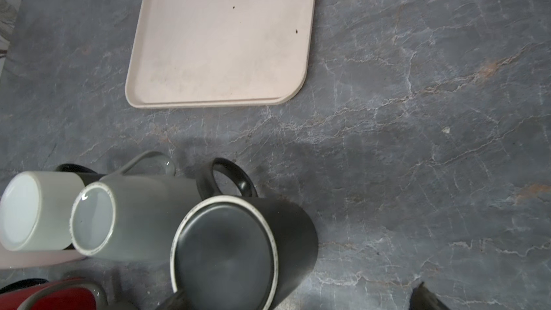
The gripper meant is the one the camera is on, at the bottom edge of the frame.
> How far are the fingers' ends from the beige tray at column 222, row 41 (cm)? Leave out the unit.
30.3
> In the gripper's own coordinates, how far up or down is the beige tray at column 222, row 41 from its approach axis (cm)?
10.3 up
